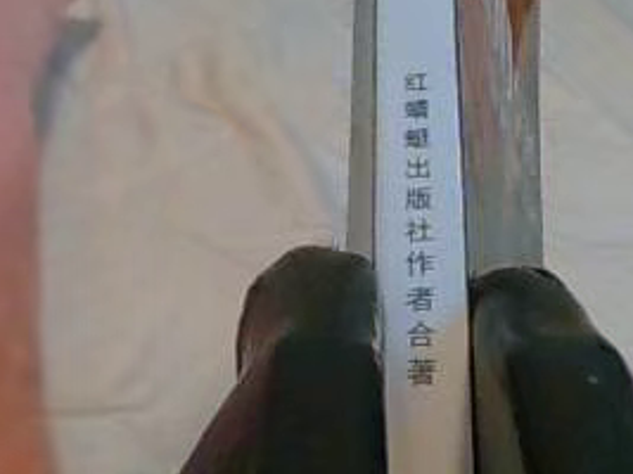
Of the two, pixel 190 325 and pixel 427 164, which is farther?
pixel 190 325

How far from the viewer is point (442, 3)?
0.111 meters

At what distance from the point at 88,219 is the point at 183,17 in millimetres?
228

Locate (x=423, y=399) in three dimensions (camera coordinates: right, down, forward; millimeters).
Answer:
(10, 15, 88)

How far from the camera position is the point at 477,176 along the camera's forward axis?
0.346 feet

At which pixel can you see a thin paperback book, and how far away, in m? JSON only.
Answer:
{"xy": [439, 119], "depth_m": 0.104}

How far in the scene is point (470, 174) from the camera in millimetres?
104

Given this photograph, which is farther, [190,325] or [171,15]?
[171,15]

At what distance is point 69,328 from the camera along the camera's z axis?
36.0cm

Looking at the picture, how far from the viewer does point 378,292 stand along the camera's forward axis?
0.090 m

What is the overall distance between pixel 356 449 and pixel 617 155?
492mm

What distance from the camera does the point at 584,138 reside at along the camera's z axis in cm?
53.8

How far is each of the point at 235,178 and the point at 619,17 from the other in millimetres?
376

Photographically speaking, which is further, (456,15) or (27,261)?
(27,261)

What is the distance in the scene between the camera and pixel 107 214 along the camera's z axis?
1.379ft

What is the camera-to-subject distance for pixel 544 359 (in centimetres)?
7.6

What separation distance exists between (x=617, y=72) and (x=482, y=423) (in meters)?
0.580

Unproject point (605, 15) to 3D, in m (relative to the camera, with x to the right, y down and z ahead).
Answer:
(0.211, -0.161, 0.697)
